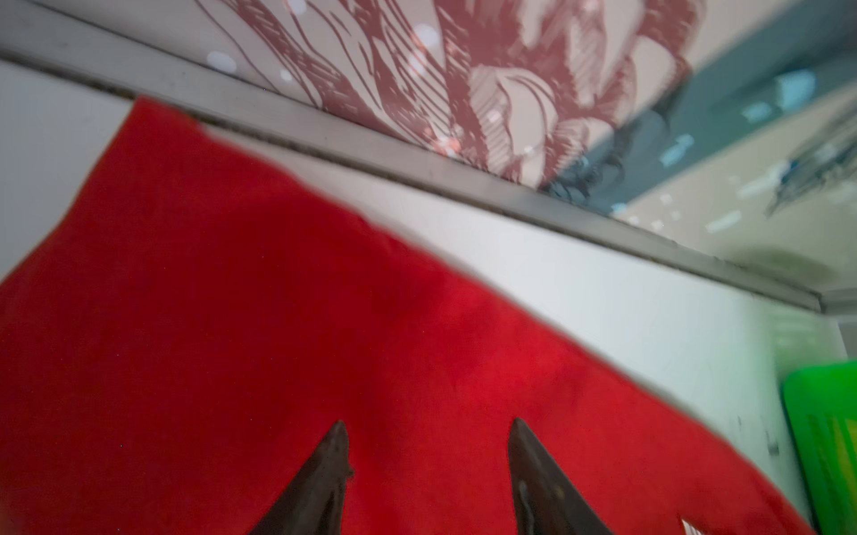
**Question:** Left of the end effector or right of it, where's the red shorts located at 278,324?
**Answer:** Left

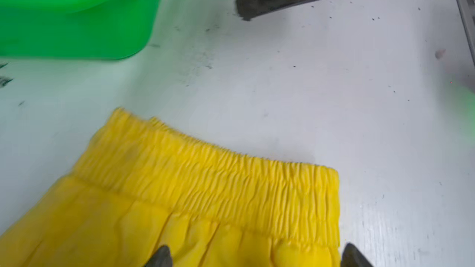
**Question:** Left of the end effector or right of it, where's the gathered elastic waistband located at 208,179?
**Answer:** Left

